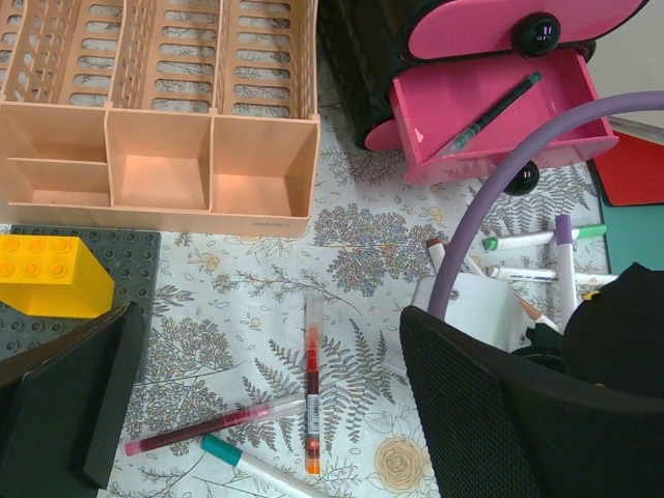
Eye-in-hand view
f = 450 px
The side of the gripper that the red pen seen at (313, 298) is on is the right.
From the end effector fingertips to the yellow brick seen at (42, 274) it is 19cm.
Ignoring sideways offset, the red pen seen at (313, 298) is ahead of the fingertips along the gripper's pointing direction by 14cm.
